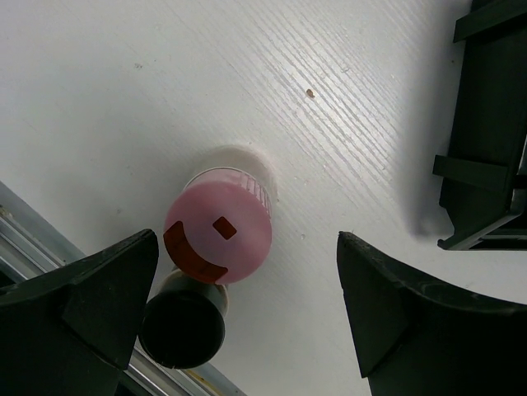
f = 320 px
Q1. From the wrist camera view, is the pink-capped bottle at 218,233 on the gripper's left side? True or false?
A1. true

